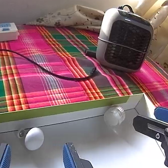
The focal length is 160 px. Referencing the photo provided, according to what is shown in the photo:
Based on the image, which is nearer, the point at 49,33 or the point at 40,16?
the point at 49,33

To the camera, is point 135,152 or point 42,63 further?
point 42,63

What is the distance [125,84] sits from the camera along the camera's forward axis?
12.69 inches

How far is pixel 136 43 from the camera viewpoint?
0.317 metres

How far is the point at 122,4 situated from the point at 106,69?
44.6 cm

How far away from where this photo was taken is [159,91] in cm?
35.7

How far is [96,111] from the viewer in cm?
21.6

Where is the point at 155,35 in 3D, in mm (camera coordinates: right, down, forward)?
(396, -263, 750)

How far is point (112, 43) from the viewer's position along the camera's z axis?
312 mm

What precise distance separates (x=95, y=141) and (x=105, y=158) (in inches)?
1.04

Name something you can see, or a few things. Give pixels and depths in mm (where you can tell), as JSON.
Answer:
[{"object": "ribbed cap", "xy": [113, 114], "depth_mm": 205}, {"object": "black cable", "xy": [36, 64]}, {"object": "white ball", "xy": [34, 138], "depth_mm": 147}, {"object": "small grey fan heater", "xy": [123, 41], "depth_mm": 314}]

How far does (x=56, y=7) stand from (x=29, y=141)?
1.611 ft

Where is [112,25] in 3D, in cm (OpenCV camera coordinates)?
(6.2, -11.4, 29.5)

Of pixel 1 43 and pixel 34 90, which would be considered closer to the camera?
pixel 34 90

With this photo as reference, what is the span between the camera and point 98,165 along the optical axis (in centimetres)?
16.6

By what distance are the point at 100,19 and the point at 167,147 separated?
1.707 feet

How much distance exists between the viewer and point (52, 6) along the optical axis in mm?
498

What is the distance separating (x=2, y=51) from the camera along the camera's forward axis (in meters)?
0.298
